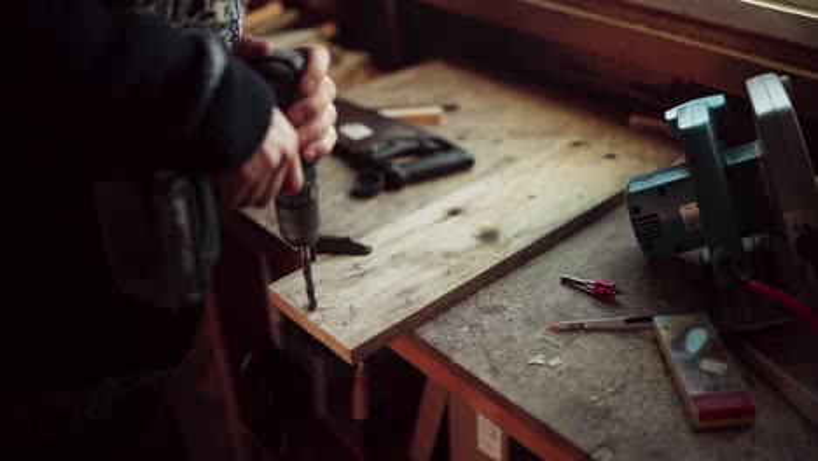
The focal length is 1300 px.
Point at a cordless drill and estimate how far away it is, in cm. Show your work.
Position in the image: (306, 198)
Opposite edges: (280, 51), (311, 309)
Apparent span = sqrt((311 - 280)^2 + (309 - 51)^2) = 260 px
True span ≈ 19.0 cm
Distance = focal length * true span / apparent span = 1300 * 19.0 / 260 = 95.0 cm
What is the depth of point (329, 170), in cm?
118.4
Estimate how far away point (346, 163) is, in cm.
119.4
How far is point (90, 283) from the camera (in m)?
0.861
